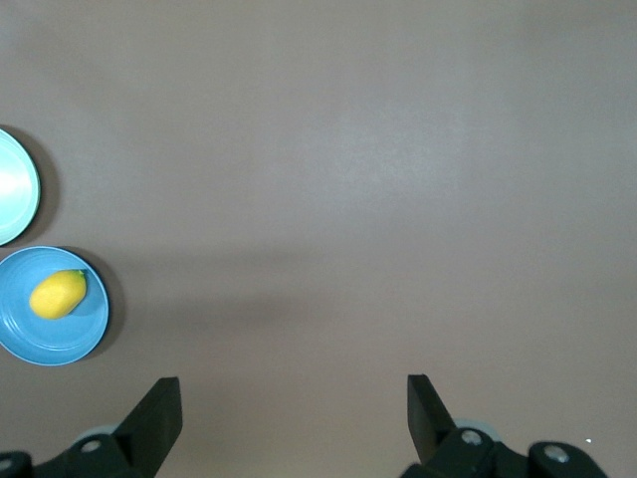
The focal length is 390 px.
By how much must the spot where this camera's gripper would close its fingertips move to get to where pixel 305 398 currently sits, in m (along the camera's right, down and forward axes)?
(-0.017, 0.214, 0.500)

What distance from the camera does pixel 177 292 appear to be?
64.2 cm

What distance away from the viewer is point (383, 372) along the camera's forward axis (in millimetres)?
658

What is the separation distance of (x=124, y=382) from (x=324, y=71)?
620 millimetres

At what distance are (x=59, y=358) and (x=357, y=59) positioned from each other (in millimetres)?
689

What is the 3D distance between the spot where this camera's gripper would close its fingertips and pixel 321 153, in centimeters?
49.2

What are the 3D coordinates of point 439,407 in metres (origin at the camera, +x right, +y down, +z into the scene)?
(0.038, 0.053, 0.122)

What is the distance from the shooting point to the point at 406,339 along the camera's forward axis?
0.651 metres

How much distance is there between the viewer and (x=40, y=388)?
0.664 metres

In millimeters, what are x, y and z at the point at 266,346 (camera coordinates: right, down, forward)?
(-93, 179, 653)

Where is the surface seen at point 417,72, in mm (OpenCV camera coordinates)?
(151, -263, 598)

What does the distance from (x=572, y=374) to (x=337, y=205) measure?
500mm

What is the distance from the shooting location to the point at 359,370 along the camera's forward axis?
65.8cm

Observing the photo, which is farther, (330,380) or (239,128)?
(330,380)

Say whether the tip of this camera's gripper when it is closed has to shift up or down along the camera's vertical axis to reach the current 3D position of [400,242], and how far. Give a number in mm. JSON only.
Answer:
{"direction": "up", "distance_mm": 57}

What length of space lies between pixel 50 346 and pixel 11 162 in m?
0.306

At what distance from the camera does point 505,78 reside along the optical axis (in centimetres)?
59.9

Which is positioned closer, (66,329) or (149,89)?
(149,89)

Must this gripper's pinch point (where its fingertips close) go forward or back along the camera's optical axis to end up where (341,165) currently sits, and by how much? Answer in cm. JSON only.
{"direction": "forward", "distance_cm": 45.2}

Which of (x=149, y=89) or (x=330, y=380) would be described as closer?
(x=149, y=89)

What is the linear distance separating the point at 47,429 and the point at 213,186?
525 millimetres

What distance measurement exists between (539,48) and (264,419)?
2.484ft

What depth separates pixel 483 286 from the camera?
2.098ft

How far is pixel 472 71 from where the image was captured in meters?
0.598

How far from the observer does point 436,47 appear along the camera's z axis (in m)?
0.594
